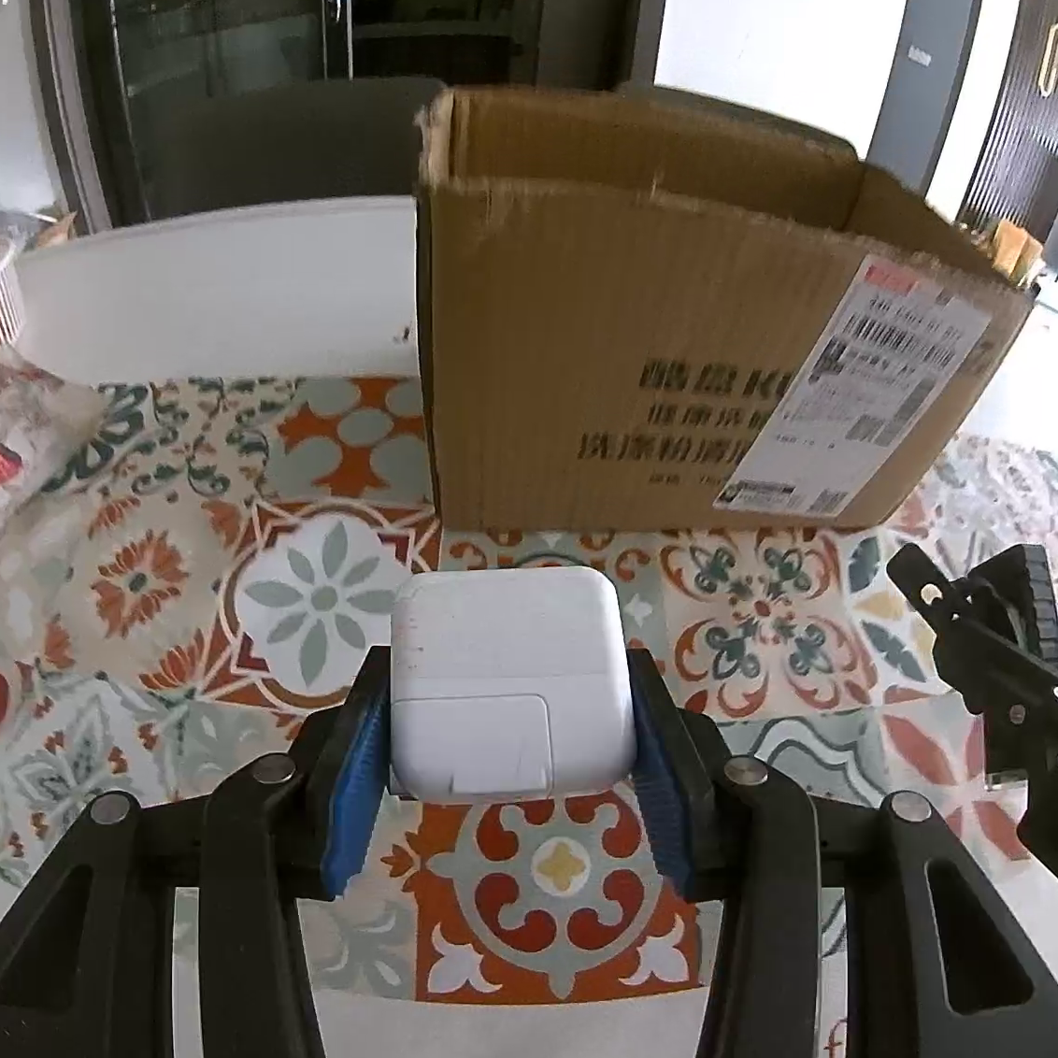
Prompt: Grasp planning: width of the white charger? No need to be exact.
Response: Around 42 millimetres.

